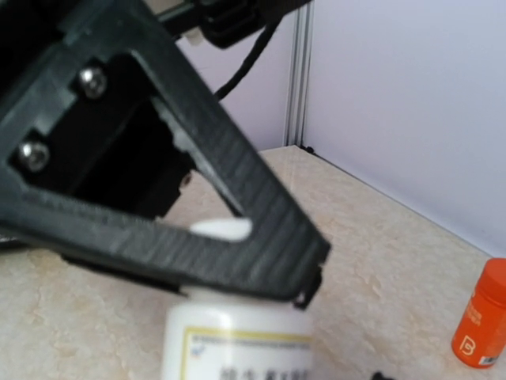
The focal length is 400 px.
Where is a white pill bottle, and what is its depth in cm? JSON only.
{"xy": [222, 336], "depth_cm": 7.3}
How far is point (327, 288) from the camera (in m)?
0.478
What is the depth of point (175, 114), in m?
0.082
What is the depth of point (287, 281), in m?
0.075
